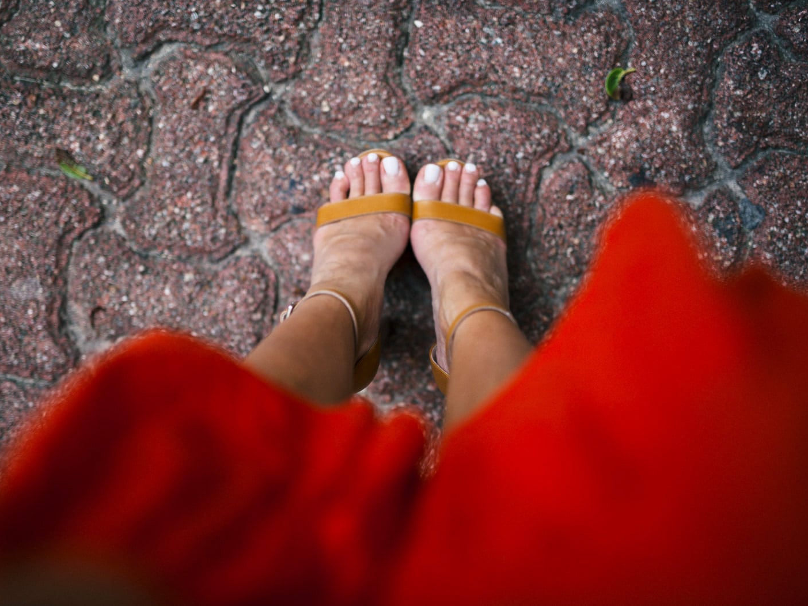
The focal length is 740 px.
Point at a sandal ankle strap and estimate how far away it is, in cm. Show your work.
Pixel: (327, 294)
Endpoints: (289, 303), (356, 318)
Apparent size = √((356 − 289)² + (318 − 303)²) = 69 px
Physical size ≈ 6.0 cm
Depth = focal length × physical size ÷ apparent size = 740 × 6.0 ÷ 69 = 64.3 cm
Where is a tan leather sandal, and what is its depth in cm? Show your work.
Pixel: (338, 215)
Endpoints: (352, 391), (368, 150)
Apparent size = √((368 − 352)² + (391 − 150)²) = 242 px
Physical size ≈ 22.1 cm
Depth = focal length × physical size ÷ apparent size = 740 × 22.1 ÷ 242 = 67.6 cm
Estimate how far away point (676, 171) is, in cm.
67.1
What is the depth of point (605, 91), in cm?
67.4
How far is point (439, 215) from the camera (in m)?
0.694
